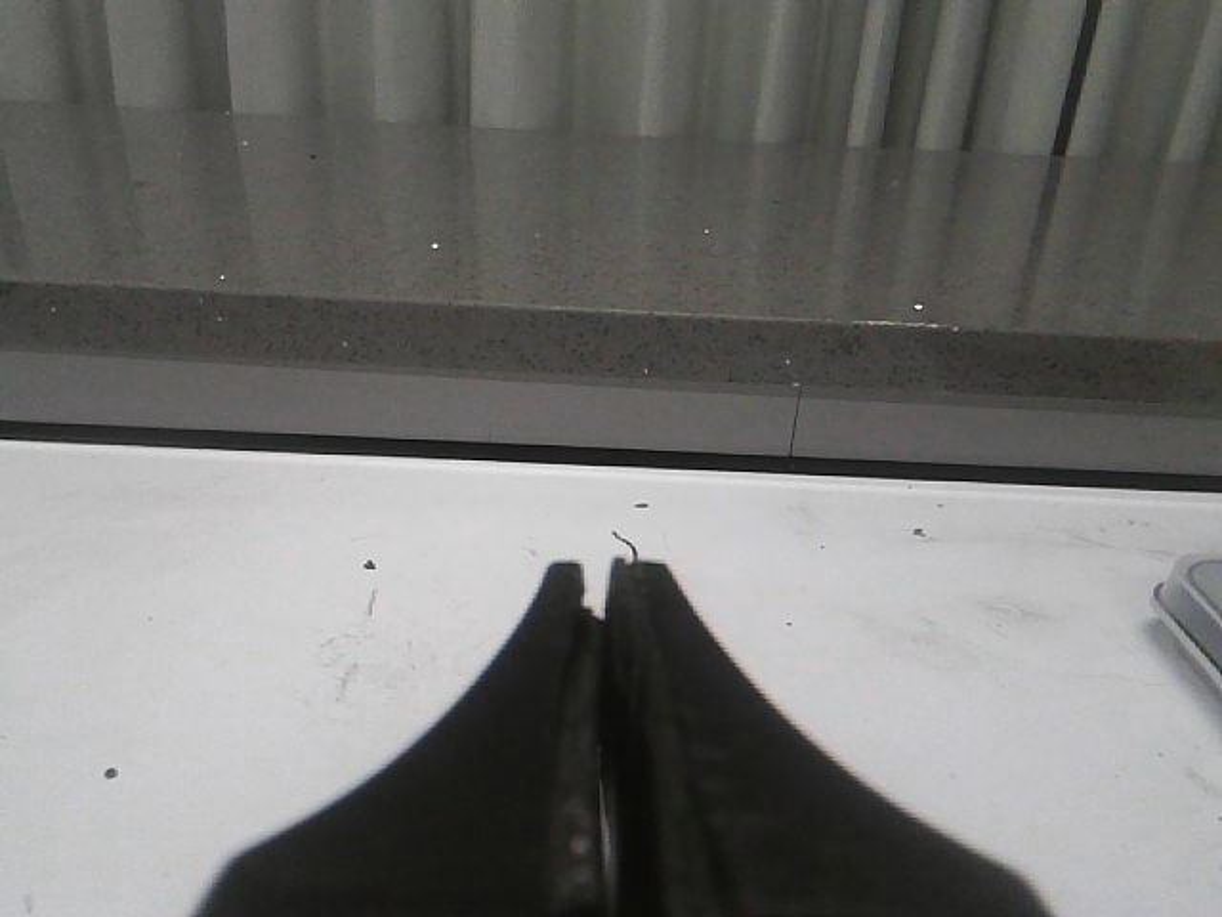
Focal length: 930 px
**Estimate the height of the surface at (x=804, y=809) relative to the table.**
20.1 cm

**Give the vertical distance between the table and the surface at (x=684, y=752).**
19.8 cm

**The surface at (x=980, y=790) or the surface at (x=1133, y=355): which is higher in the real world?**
the surface at (x=1133, y=355)

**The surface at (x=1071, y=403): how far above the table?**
5.2 cm

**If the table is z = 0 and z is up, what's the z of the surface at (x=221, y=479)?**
0.0 cm

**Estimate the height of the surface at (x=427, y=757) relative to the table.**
19.7 cm

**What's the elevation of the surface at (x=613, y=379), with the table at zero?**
5.3 cm

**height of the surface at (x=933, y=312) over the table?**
9.4 cm

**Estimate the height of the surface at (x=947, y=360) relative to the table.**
7.5 cm

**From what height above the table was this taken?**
25.4 cm

